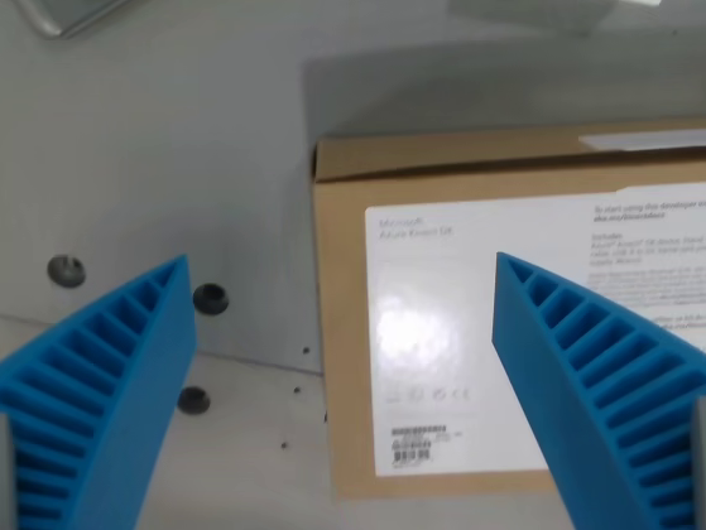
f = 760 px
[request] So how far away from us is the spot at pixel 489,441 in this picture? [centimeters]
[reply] 34 centimeters, roughly.
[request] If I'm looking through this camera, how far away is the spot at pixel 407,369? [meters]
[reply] I'd say 0.32 meters.
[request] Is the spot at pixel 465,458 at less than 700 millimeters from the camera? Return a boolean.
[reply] true
